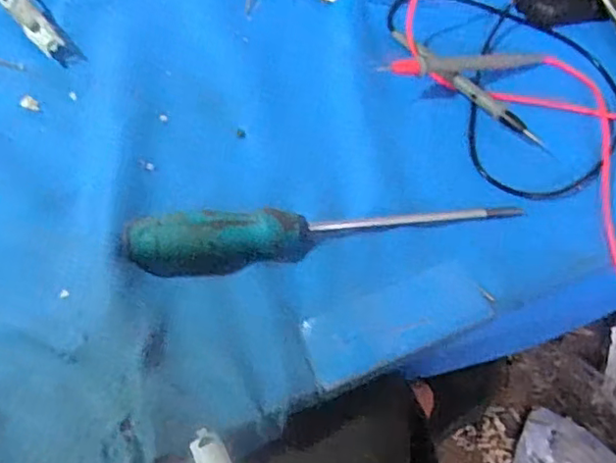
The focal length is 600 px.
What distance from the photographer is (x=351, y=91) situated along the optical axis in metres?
0.44

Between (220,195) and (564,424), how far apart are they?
2.509 feet

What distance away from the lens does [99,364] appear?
33.1cm

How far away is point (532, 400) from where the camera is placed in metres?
0.97

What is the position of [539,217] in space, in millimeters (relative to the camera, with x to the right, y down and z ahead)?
(151, -9, 392)

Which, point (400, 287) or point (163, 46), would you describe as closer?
point (400, 287)

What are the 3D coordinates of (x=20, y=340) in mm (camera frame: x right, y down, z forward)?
(-164, 62, 341)

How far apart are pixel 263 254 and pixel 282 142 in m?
0.09

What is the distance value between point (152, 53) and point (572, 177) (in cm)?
31.7

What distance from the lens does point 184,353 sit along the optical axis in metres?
0.34

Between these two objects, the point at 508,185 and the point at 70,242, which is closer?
the point at 70,242

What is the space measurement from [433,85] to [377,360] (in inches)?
8.28

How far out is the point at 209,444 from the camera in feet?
0.94

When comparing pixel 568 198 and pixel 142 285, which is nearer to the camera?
pixel 142 285

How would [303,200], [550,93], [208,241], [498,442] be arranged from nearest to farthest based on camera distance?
1. [208,241]
2. [303,200]
3. [550,93]
4. [498,442]

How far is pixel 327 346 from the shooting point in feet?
1.14

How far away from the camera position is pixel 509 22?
473 mm

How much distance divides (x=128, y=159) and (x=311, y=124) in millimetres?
128

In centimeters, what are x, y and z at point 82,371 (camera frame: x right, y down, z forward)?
(-12.4, 7.7, 33.1)

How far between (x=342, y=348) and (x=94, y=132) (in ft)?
0.74

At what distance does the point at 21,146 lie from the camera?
40.8 centimetres

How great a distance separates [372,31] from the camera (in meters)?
0.47

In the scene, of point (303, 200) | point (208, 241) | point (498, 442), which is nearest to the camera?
point (208, 241)
